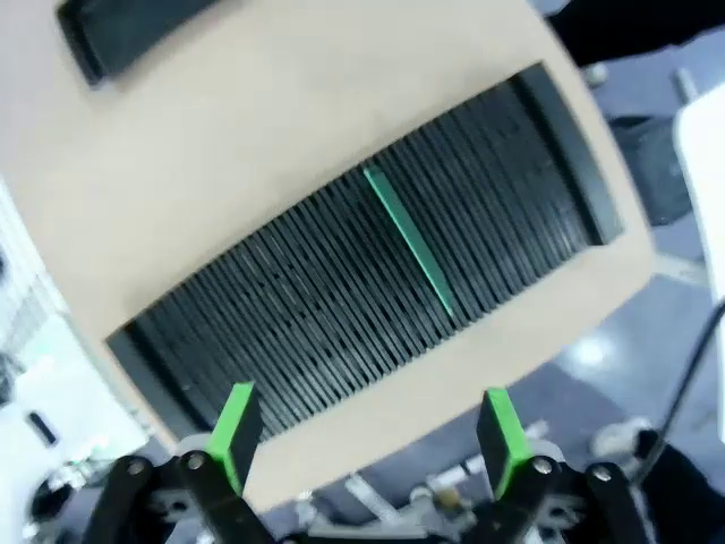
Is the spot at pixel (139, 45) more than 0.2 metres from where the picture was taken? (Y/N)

Y.

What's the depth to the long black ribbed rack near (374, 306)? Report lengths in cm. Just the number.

36.0

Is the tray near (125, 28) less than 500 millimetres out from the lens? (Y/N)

Y.

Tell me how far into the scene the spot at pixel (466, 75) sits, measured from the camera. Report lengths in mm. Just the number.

340

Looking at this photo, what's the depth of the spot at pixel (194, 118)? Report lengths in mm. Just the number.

338

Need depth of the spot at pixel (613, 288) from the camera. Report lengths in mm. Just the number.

389

